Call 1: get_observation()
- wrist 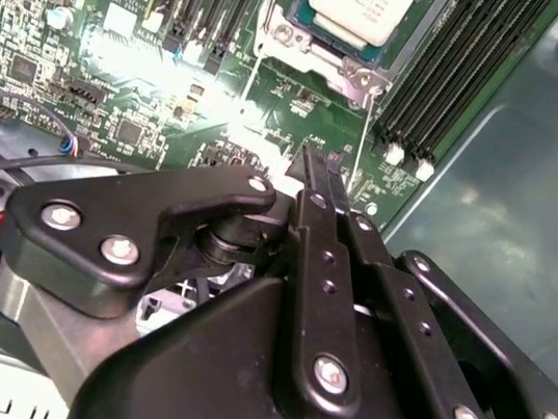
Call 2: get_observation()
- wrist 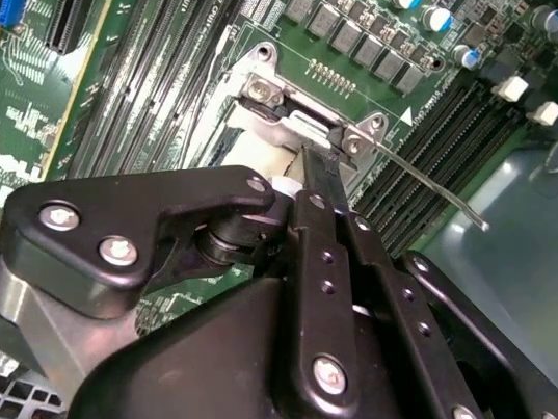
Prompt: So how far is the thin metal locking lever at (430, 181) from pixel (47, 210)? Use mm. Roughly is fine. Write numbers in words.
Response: One hundred fifty-nine millimetres

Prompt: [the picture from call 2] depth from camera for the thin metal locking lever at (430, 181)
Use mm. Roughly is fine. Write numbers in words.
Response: One hundred eighty-six millimetres

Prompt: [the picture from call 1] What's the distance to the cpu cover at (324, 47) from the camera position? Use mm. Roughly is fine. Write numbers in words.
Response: Two hundred millimetres

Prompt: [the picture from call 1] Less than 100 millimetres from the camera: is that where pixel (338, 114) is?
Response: No

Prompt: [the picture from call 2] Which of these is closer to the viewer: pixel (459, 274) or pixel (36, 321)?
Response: Pixel (36, 321)

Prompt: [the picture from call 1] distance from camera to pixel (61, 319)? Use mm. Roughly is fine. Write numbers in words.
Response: Sixty-six millimetres

